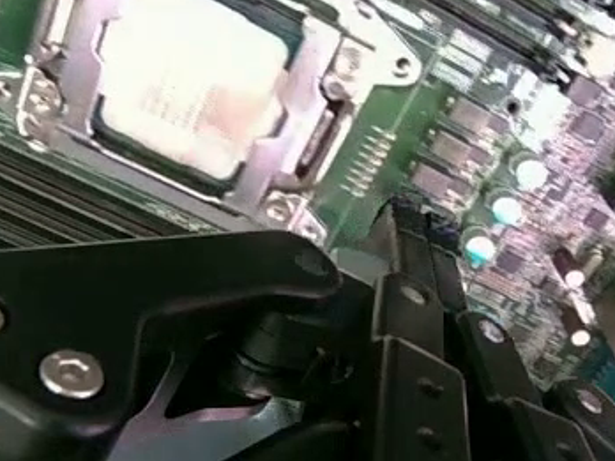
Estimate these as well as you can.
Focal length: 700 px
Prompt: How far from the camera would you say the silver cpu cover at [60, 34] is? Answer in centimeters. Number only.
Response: 18.8

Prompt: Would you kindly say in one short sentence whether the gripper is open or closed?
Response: The gripper appears to be closed or nearly closed.

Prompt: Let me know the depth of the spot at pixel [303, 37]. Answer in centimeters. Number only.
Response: 18.3

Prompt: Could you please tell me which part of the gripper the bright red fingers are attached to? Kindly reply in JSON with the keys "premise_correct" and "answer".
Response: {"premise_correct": false, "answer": "The gripper's fingers are black rather than bright red."}

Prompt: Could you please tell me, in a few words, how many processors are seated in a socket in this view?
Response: Just one processor.

